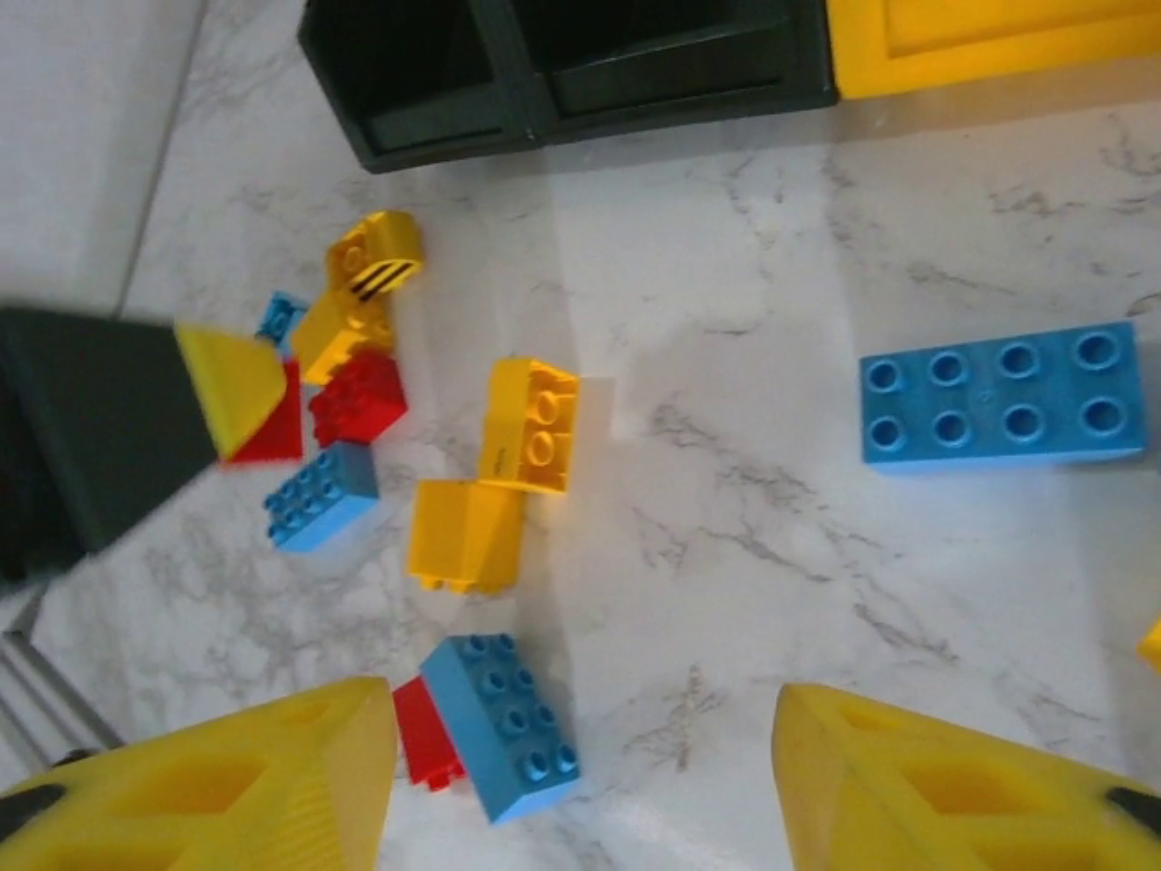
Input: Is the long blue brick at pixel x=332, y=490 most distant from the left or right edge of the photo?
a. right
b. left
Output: a
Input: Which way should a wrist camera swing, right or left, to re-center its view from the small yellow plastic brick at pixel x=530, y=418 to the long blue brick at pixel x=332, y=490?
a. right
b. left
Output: b
